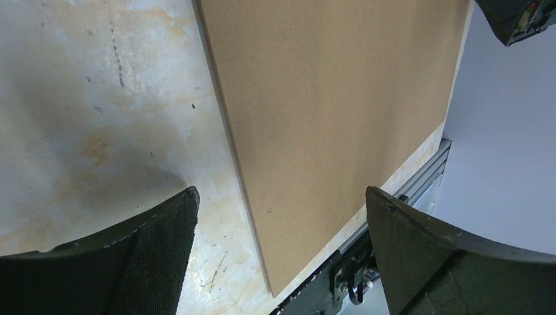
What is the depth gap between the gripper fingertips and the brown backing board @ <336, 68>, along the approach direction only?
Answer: 11.2 cm
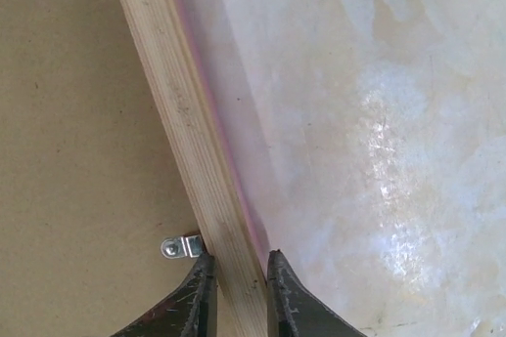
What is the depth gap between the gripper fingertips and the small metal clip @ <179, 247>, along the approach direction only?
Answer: 0.7 cm
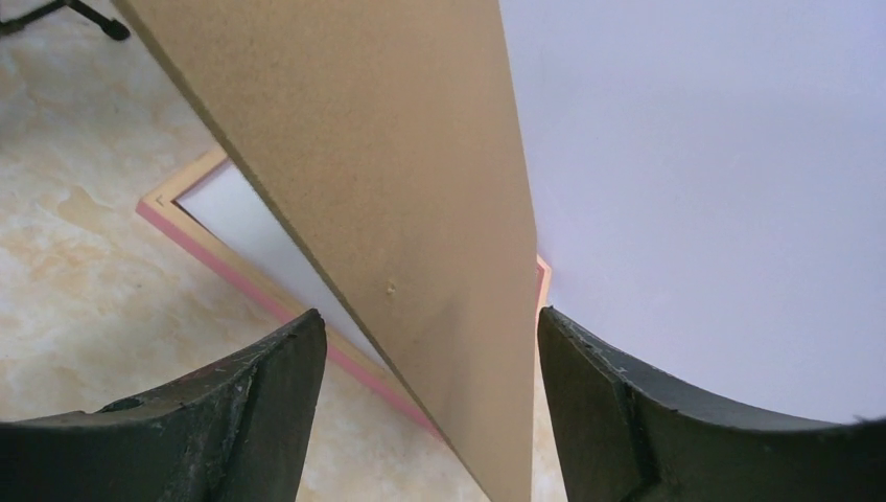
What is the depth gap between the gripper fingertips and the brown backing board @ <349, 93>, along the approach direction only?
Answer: 1.4 cm
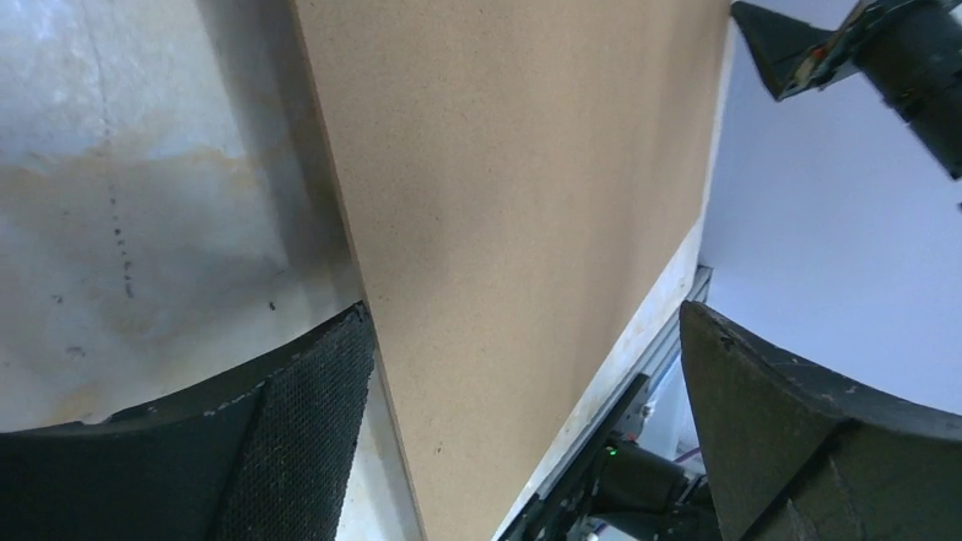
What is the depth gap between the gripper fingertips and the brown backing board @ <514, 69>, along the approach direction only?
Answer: 9.9 cm
